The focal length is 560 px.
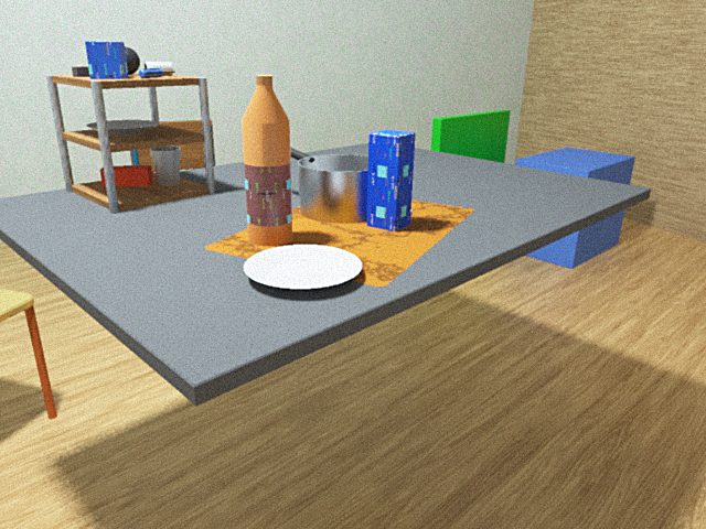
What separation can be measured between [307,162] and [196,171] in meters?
0.521

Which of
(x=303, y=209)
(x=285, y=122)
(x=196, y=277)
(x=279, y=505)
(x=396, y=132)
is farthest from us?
(x=279, y=505)

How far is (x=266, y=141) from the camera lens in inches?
39.76

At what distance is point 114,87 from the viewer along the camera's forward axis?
3.954ft

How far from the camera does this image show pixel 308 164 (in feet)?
4.365

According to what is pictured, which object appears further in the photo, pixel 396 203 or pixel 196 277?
pixel 396 203

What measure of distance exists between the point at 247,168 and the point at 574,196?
0.894m

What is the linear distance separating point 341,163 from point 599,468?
1260 mm

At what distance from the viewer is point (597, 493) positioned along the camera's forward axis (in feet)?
5.462

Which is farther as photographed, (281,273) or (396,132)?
(396,132)

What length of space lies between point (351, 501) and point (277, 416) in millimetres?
475

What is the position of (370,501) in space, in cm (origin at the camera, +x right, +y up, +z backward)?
(4.9, -68.7, -161.9)

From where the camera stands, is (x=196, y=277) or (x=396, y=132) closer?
(x=196, y=277)

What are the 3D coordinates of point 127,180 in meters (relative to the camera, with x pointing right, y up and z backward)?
(-0.577, 0.216, -1.435)

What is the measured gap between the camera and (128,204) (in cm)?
129.8

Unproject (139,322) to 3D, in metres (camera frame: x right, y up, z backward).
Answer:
(-0.299, -0.081, -0.784)

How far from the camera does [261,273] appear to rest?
0.929 m

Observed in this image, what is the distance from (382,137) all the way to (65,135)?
0.806 metres

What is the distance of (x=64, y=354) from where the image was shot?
2.350 meters

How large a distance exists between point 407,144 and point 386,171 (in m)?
0.068

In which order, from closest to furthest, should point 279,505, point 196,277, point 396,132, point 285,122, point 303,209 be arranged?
point 196,277
point 285,122
point 396,132
point 303,209
point 279,505

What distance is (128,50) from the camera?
1366 millimetres

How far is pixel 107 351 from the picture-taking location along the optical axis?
2.381m
